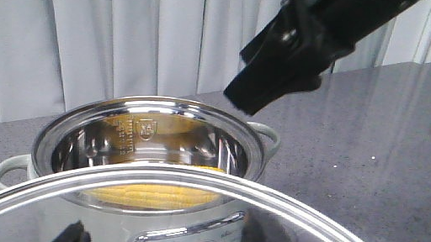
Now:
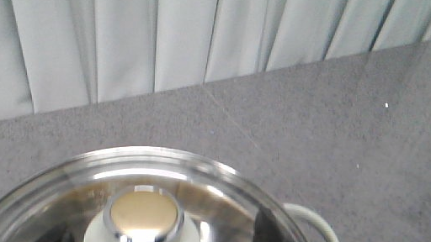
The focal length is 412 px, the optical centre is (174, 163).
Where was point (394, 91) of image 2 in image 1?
[349, 97]
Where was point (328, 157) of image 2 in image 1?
[294, 135]
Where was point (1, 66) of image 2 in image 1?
[44, 72]
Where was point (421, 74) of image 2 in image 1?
[372, 86]
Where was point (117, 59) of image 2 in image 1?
[129, 71]
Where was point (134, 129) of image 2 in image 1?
hidden
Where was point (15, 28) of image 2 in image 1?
[56, 43]
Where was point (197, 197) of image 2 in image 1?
[188, 123]
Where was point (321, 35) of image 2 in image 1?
hidden
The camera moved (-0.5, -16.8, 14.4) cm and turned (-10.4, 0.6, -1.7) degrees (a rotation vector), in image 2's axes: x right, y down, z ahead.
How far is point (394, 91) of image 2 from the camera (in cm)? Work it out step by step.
Same point in image 1: (349, 97)
Lens distortion: small
Corrected for the turn = (349, 97) rotated by (10.4, -0.6, 1.7) degrees = (355, 23)
Disparity in y = 23 - 91 = -68 px
Pixels from centre = 23 - 163 = -140 px
Depth = (focal length * move down - pixels from centre * move ahead) / disparity = (412 * (-16.8) - (-140) * 14.4) / (-68) = (-6921.6 - (-2016)) / (-68) = -4905.6 / (-68) = 72.1 cm
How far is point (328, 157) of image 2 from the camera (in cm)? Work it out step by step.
Same point in image 1: (294, 135)
Lens distortion: small
Corrected for the turn = (294, 135) rotated by (10.4, -0.6, 1.7) degrees = (295, 62)
Disparity in y = 62 - 157 = -95 px
Pixels from centre = 62 - 163 = -101 px
Depth = (focal length * move down - pixels from centre * move ahead) / disparity = (412 * (-16.8) - (-101) * 14.4) / (-95) = (-6921.6 - (-1454.4)) / (-95) = -5467.2 / (-95) = 57.5 cm
